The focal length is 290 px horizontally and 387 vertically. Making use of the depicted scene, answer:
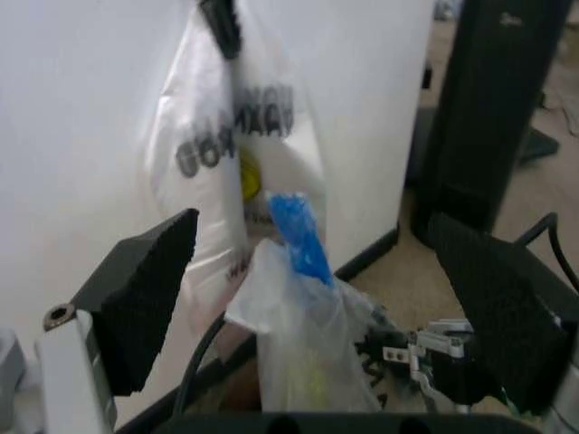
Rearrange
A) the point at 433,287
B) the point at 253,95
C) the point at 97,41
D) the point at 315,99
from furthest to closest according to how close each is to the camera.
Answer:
the point at 433,287 → the point at 315,99 → the point at 253,95 → the point at 97,41

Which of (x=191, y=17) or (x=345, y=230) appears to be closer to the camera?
(x=191, y=17)

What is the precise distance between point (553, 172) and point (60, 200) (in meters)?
1.568

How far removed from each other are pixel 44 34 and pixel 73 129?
0.226ft

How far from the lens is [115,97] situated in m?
0.321

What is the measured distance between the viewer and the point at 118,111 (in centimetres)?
32.8

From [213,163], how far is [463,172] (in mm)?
693

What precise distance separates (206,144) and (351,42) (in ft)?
0.981

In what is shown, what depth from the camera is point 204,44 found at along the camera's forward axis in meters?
0.348

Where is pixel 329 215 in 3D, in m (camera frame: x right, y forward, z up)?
(0.090, 0.661, 0.006)

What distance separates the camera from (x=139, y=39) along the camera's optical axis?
31.6cm

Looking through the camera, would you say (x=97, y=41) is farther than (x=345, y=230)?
No

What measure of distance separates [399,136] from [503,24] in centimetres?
26.7

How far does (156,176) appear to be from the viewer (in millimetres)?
374

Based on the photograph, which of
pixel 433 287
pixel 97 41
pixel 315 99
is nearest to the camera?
pixel 97 41

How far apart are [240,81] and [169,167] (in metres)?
0.123

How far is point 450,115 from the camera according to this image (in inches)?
29.61

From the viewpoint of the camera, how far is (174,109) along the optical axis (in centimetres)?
35.9

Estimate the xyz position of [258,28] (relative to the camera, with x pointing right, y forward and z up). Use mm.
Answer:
(-40, 376, 184)

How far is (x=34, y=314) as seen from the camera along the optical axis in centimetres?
34.8

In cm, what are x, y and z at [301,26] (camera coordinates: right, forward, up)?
(1.8, 44.2, 21.8)

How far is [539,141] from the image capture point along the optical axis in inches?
49.78

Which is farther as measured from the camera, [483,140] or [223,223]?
[483,140]
